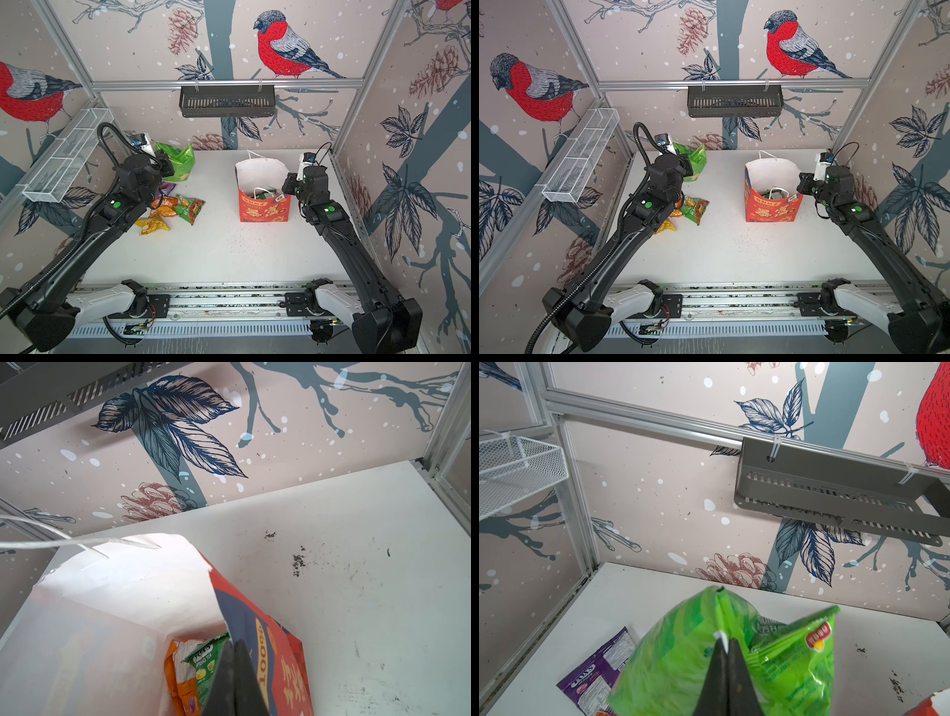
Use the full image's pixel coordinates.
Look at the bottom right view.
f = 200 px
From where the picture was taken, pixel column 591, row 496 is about 550 millimetres away.
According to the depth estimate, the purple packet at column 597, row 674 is 395 millimetres from the camera.
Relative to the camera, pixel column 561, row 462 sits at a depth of 369 millimetres.
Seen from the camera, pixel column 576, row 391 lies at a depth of 413 millimetres.
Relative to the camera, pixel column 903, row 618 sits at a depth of 625 millimetres.
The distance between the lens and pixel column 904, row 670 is 497 millimetres.
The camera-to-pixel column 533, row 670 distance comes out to 417 millimetres.
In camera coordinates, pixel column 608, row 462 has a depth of 495 millimetres.
